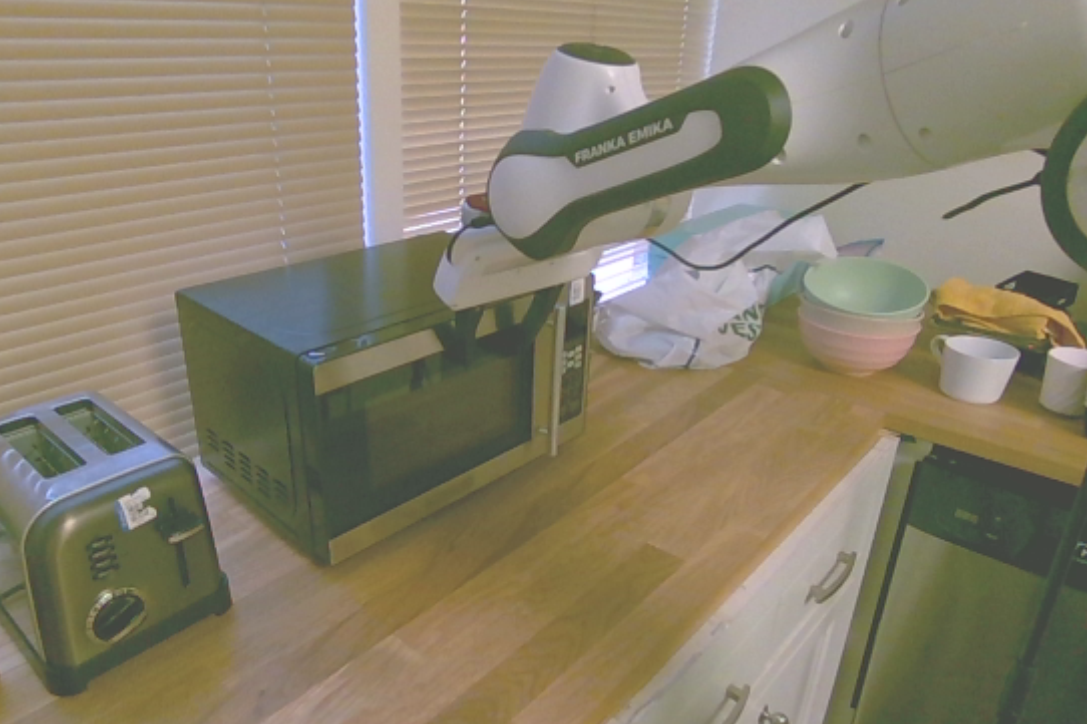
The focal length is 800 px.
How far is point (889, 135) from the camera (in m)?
0.439
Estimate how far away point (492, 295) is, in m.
0.799
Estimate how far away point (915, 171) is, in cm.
46.1
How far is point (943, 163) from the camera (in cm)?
45.1
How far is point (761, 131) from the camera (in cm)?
46.2
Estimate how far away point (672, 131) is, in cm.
49.8
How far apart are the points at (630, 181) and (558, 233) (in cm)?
7.8
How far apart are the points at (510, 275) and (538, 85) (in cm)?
18.5
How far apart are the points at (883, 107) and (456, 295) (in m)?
0.414
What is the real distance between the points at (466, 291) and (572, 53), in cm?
23.4
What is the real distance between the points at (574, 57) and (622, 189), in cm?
18.0
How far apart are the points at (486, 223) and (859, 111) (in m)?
0.359
